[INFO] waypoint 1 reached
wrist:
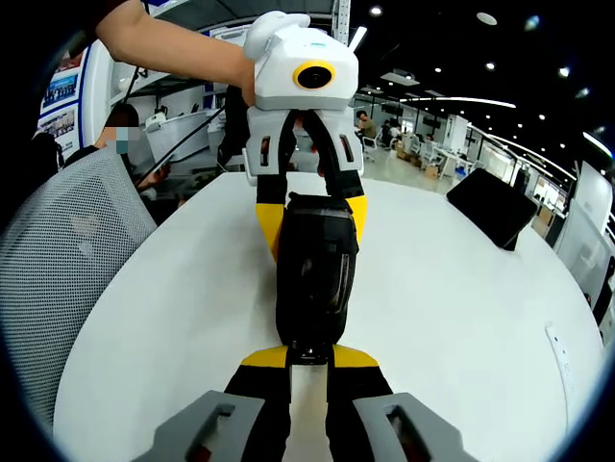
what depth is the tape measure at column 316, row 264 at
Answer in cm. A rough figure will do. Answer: 11
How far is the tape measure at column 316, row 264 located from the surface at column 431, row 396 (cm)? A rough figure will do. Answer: 13
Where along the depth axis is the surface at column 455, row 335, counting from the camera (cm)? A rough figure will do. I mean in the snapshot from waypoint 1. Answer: 14
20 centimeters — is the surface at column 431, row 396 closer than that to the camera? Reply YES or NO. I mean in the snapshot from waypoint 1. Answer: YES
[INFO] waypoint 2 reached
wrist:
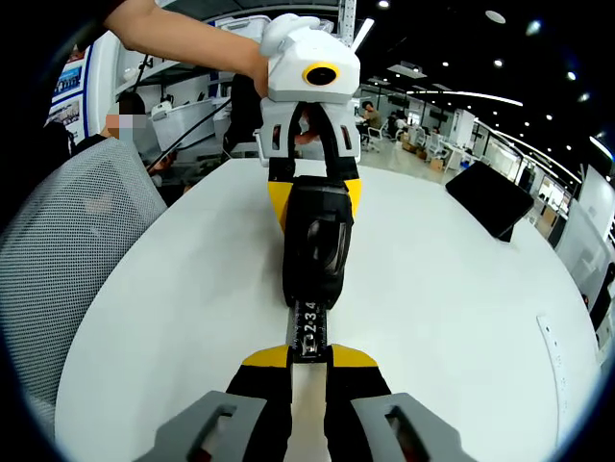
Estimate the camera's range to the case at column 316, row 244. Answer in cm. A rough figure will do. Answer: 13
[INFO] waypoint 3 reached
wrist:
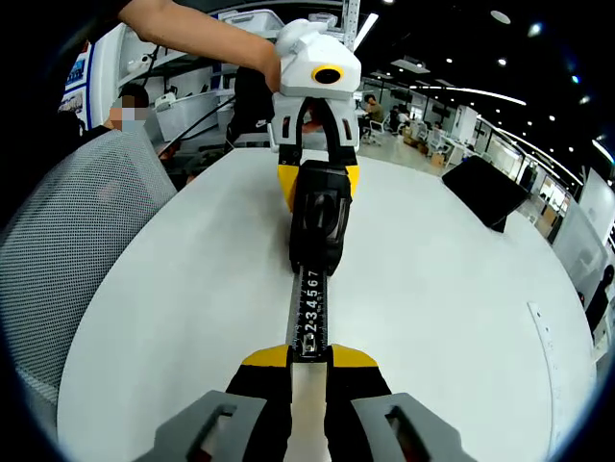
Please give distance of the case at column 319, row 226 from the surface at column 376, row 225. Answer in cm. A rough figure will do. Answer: 13
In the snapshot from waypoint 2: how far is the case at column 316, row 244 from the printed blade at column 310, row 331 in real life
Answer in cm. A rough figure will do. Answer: 6
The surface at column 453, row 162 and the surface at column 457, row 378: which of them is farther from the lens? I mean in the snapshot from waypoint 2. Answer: surface at column 453, row 162
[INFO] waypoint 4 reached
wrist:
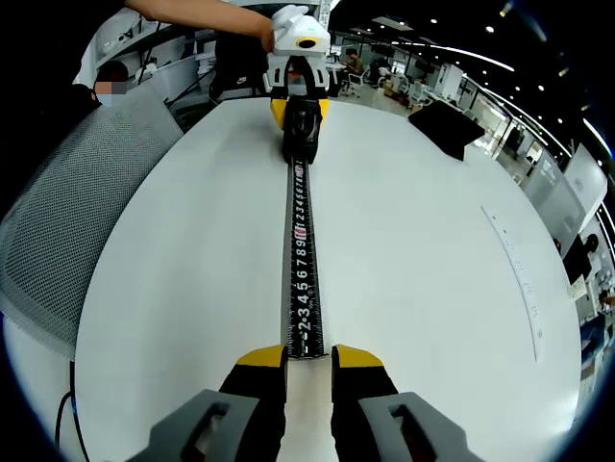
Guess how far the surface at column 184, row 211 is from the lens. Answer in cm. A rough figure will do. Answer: 19
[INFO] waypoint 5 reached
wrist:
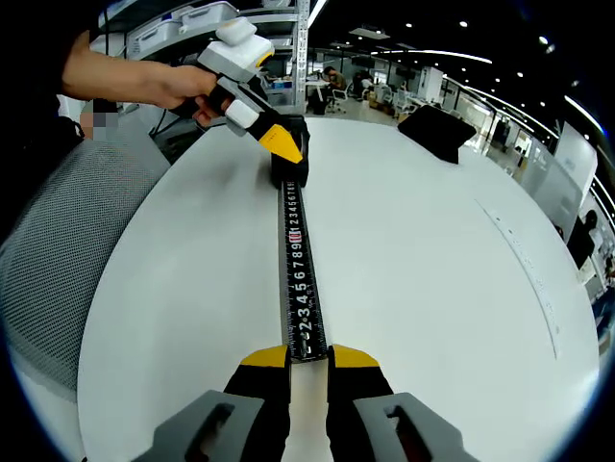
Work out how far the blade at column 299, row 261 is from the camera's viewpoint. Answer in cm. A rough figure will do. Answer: 16
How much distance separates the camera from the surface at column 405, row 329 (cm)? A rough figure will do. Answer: 13
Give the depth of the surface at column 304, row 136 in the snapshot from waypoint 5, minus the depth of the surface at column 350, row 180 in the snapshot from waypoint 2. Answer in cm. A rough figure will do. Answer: 5
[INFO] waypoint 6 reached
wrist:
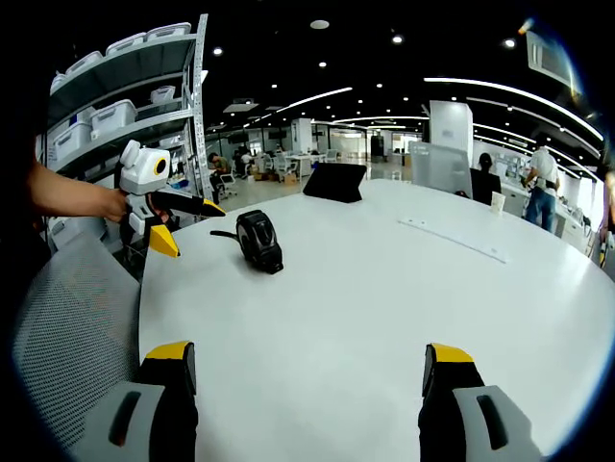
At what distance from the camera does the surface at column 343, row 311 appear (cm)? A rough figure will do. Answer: 22
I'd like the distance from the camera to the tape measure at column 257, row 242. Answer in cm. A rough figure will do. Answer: 30
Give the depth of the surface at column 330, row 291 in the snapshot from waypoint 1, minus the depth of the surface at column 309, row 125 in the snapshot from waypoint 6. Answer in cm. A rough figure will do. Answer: -480
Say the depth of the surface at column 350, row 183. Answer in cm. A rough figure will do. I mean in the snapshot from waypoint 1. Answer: 16
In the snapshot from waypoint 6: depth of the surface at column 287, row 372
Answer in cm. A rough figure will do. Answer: 16
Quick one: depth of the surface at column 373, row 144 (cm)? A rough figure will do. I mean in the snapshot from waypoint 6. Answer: 473
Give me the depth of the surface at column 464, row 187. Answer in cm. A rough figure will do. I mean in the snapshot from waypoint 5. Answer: 30
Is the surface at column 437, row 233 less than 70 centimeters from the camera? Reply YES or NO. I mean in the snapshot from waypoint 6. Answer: YES
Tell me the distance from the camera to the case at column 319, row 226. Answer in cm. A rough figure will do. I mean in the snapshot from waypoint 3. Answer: 17
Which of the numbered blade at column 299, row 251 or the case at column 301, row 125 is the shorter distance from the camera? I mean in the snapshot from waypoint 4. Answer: numbered blade
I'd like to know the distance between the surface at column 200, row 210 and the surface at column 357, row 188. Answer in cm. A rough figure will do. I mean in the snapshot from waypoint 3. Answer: 28
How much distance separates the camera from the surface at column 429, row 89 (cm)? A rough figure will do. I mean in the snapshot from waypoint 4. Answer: 296
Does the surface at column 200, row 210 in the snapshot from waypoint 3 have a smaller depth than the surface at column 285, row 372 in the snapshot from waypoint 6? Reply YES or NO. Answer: NO
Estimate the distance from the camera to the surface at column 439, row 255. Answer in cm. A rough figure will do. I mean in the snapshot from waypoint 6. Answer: 31
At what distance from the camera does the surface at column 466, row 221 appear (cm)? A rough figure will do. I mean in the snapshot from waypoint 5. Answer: 22
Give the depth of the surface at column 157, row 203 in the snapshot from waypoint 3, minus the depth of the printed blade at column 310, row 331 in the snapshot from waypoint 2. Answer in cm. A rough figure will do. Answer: 14
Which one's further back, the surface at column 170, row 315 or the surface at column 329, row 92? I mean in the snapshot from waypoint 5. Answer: surface at column 329, row 92
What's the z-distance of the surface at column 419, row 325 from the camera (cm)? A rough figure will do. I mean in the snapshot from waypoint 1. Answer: 15
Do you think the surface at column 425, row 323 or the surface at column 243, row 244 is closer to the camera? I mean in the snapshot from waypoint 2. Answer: surface at column 425, row 323
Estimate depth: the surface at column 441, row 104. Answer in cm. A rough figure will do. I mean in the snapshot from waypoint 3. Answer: 373
